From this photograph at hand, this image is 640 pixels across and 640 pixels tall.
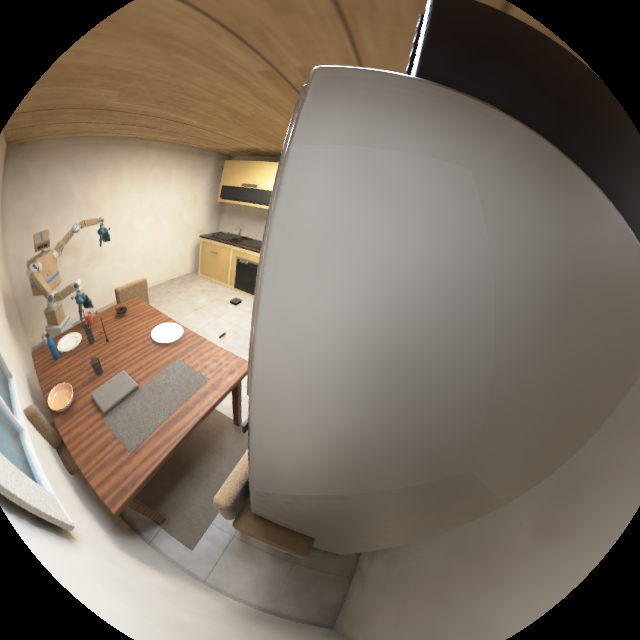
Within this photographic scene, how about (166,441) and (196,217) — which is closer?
(166,441)

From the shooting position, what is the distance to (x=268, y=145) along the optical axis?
268.8cm

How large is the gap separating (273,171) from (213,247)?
1829mm

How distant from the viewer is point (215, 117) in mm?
1479

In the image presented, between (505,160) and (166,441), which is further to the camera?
(166,441)

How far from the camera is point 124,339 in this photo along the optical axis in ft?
4.128

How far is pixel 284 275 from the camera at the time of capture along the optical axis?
232 mm

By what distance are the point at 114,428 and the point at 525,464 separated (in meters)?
1.578

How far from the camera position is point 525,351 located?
0.567ft

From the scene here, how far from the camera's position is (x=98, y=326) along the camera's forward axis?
1237 mm

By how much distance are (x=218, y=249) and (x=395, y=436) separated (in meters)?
4.350

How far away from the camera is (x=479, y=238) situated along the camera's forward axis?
155 mm

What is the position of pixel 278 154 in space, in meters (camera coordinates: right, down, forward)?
(-0.769, -3.066, 3.295)

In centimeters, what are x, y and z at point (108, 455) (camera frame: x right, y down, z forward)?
(-103.5, 66.3, 58.6)

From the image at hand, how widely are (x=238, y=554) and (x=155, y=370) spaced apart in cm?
139.0

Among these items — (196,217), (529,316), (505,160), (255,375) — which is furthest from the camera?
(196,217)

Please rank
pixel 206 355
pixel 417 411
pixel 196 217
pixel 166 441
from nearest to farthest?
1. pixel 417 411
2. pixel 166 441
3. pixel 206 355
4. pixel 196 217

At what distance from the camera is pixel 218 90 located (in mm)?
903

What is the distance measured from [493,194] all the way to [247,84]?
5.912 ft

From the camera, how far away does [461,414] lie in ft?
0.753

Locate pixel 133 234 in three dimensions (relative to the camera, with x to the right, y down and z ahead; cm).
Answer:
(-308.2, -141.3, 258.4)

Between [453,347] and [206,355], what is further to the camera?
[206,355]
